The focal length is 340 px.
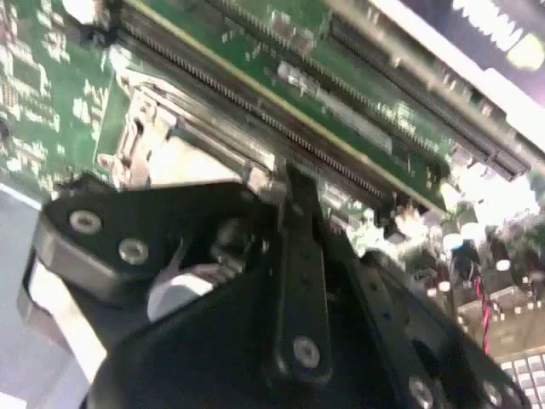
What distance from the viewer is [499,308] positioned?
0.165 metres

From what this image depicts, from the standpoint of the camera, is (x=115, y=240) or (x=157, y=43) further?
(x=157, y=43)

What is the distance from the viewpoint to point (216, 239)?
0.358 feet

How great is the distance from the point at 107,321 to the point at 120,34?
0.111 m

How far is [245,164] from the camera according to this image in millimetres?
156

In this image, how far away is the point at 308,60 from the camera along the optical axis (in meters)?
0.123

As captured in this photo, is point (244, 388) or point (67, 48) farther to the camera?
point (67, 48)

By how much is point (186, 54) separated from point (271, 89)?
0.051 m

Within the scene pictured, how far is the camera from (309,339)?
6.7 centimetres

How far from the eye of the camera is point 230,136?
0.151 metres

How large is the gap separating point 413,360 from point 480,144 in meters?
0.084

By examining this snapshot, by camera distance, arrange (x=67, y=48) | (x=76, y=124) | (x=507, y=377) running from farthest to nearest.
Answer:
(x=76, y=124) → (x=67, y=48) → (x=507, y=377)

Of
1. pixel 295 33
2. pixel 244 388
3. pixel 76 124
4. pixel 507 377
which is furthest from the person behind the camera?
pixel 76 124

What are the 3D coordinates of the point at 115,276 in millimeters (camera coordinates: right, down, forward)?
(-32, 15, 68)

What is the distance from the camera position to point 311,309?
0.075m

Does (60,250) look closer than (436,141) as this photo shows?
Yes

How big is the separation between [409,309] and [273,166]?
0.083 m

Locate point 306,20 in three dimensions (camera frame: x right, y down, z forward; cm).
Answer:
(1.2, -6.2, 11.5)

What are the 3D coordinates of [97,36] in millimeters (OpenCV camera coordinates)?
(-63, -61, 122)

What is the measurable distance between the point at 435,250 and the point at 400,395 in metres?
0.124

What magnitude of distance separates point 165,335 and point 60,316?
0.097 ft

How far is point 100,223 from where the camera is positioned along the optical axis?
0.247ft

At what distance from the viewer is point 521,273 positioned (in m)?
0.156
